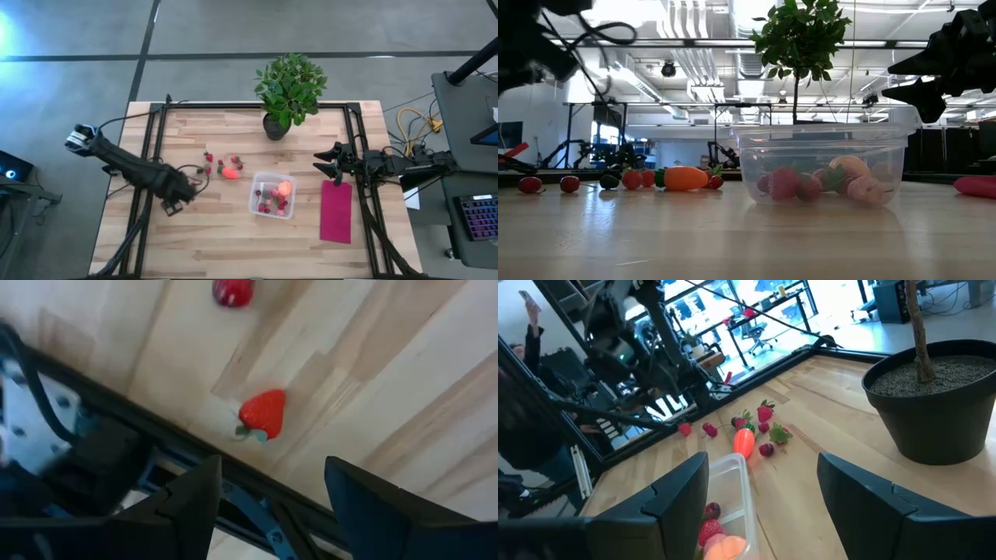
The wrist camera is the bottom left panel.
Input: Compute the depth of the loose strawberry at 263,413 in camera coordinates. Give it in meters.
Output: 0.184 m or so.
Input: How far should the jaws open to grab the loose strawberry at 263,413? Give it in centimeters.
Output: Roughly 3.3 cm.
